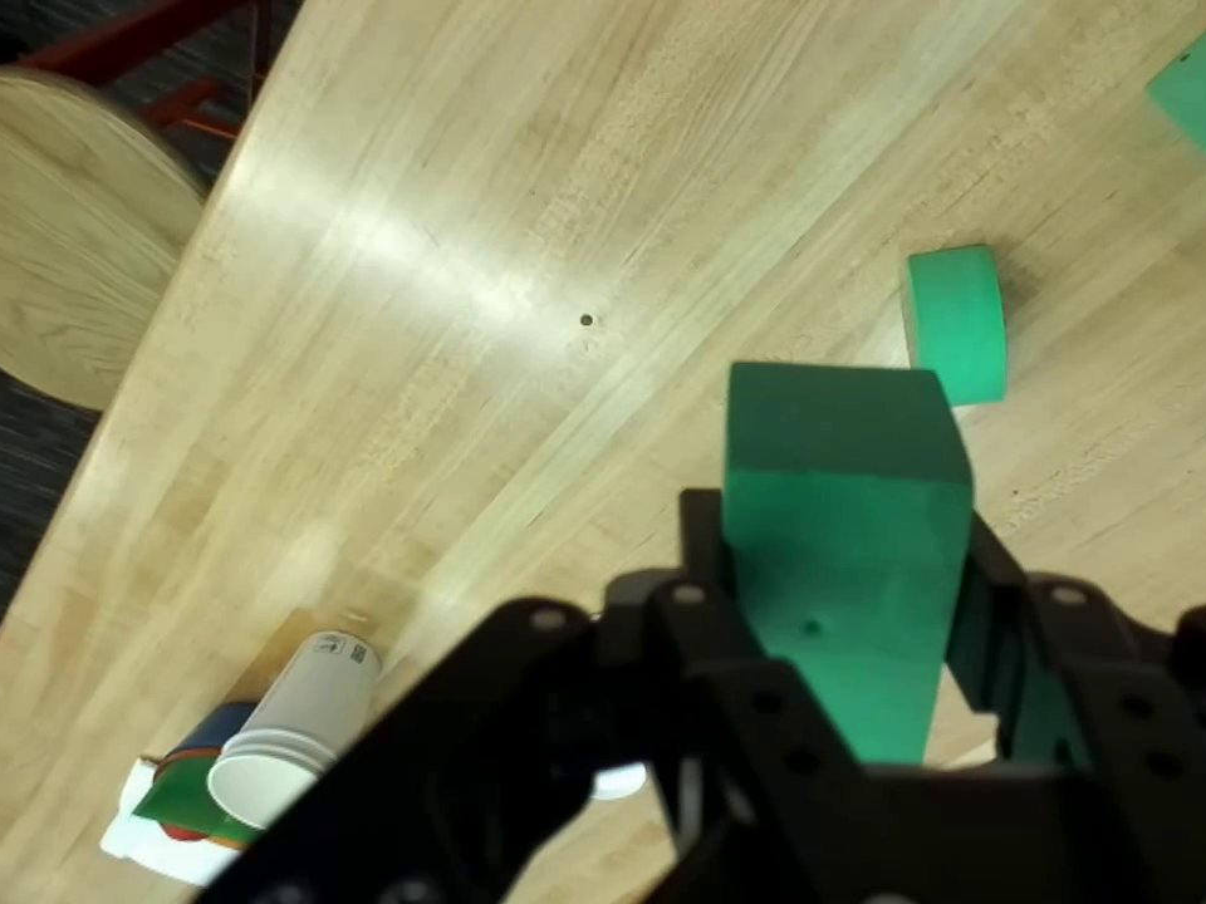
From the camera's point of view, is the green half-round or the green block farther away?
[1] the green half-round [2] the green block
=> 1
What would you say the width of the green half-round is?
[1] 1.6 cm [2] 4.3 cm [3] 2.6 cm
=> 2
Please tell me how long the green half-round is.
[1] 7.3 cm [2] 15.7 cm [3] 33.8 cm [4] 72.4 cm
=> 1
